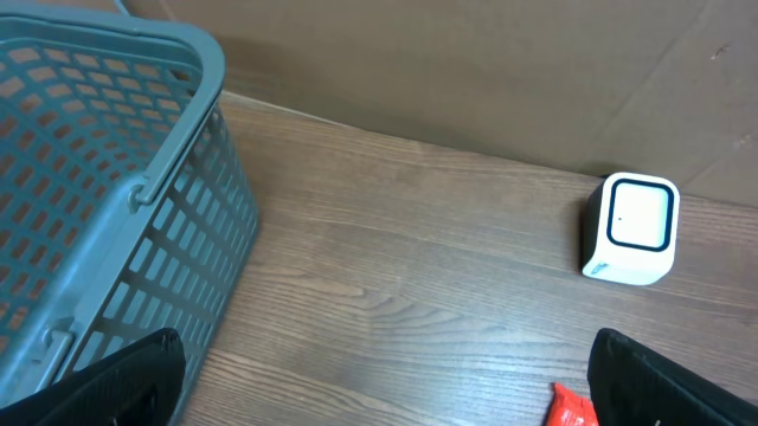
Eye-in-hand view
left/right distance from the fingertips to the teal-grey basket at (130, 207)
Left 181 millimeters
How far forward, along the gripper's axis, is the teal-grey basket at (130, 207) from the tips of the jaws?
179 millimeters
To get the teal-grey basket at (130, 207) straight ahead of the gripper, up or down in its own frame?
Down
